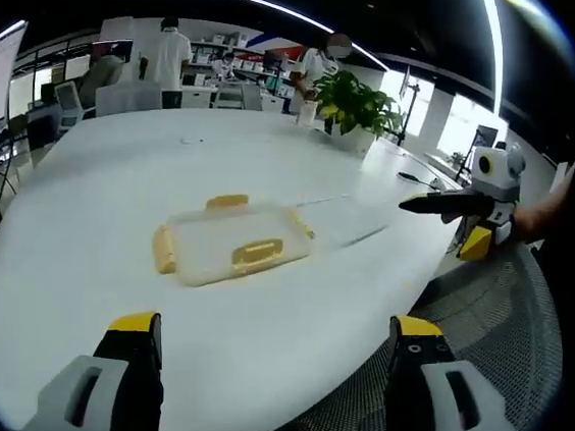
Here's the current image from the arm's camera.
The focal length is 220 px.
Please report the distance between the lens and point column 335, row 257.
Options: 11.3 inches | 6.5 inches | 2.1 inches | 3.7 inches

11.3 inches

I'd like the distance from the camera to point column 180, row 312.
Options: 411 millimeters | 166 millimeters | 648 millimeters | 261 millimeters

166 millimeters

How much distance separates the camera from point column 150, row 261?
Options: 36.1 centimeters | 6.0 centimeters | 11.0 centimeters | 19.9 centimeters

19.9 centimeters

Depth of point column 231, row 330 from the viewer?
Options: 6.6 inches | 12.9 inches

6.6 inches

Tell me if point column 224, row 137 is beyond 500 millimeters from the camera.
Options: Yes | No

Yes

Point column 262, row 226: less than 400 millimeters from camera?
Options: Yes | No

Yes

